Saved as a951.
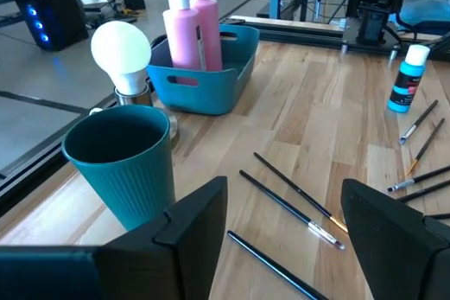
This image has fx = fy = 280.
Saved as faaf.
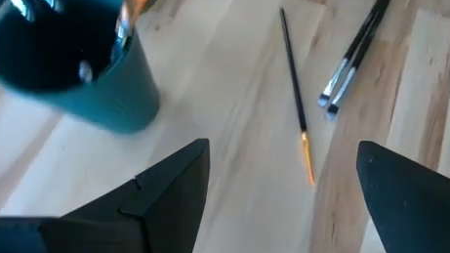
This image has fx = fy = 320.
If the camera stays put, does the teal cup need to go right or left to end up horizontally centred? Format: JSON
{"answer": "right"}
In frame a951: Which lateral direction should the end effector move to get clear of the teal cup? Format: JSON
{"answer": "right"}
